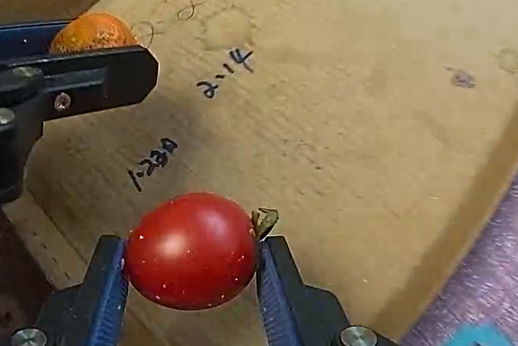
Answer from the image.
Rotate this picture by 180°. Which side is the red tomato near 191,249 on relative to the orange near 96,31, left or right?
left
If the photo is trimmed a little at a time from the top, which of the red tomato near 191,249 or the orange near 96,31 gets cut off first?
the orange
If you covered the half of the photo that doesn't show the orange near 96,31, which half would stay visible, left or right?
left
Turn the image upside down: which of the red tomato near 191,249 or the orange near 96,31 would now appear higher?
the red tomato
